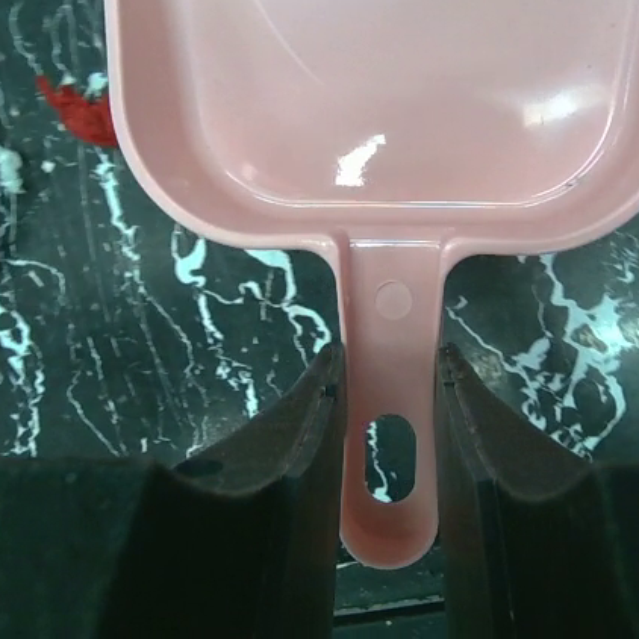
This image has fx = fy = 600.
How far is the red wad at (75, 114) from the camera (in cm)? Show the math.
Real span ≈ 2.3 cm
Opposite edges: (71, 132), (82, 91)
Span in the image = √((82 − 71)² + (132 − 91)²) = 42 px
Depth = focal length × real span ÷ span in the image = 600 × 2.3 ÷ 42 = 32.9 cm
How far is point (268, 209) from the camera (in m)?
0.161
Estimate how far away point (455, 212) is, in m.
0.159
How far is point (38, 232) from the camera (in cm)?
33.6
